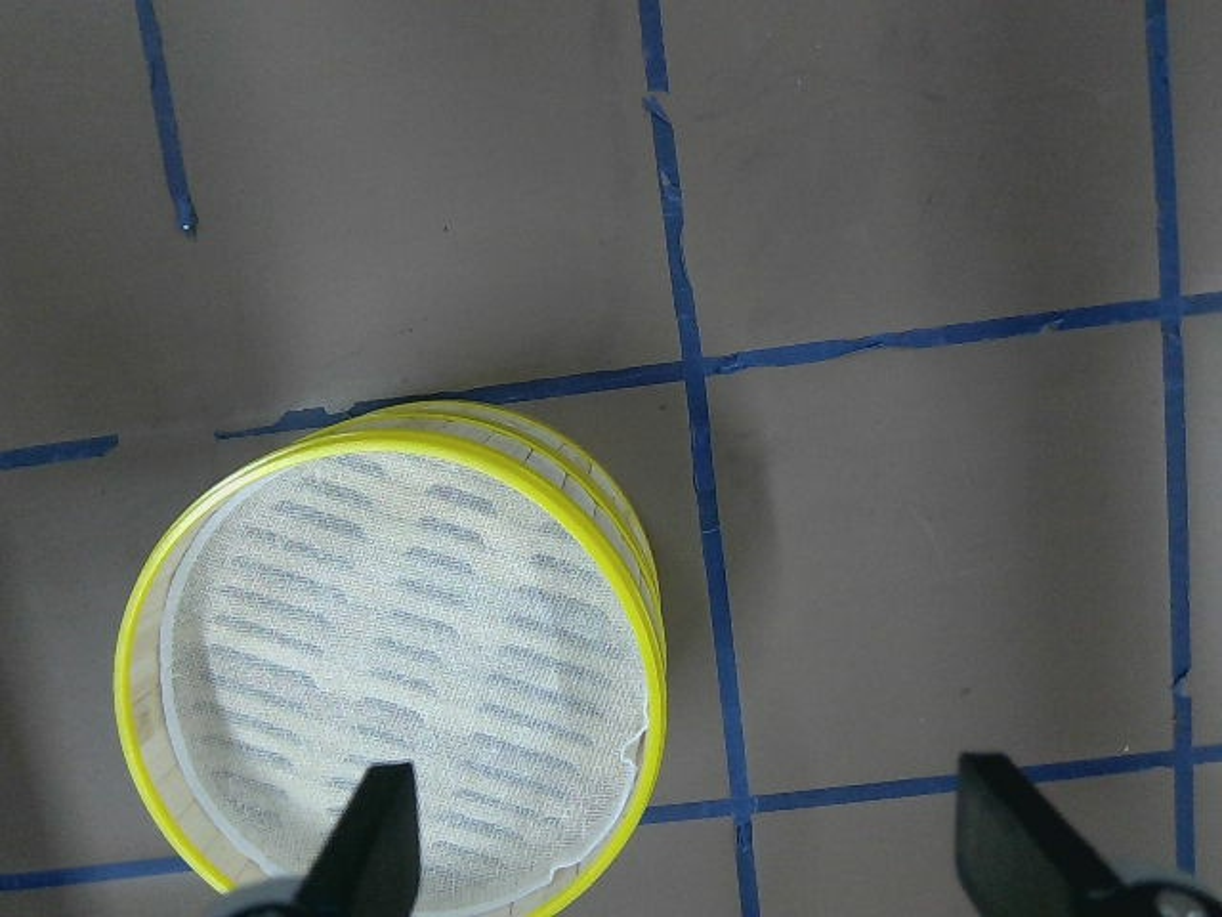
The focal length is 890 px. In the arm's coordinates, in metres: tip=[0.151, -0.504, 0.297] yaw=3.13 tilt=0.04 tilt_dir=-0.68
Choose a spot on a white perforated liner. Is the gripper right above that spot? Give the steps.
White perforated liner: pixel (379, 606)
Going straight down, the gripper lands at: (658, 519)
Gap right in the picture ~ -0.121 m
Gap up in the picture ~ -0.022 m
Picture right, in the arm's axes = (cos(yaw), sin(yaw)) = (cos(3.13), sin(3.13)) = (-1.000, 0.012)
Picture up, in the arm's axes = (-sin(yaw), cos(yaw)) = (-0.012, -1.000)
Move = gap right * picture right + gap up * picture up = -0.121 * (-1.000, 0.012) + (-0.022) * (-0.012, -1.000) = (0.121, 0.021) m
New position = tip + move = (0.151, -0.504) + (0.121, 0.021) = (0.272, -0.483) m
Length of the move = sqrt(0.121**2 + 0.021**2) = 0.123 m
Lined up (within 0.02 m)? 0.123 >= 0.02, so no
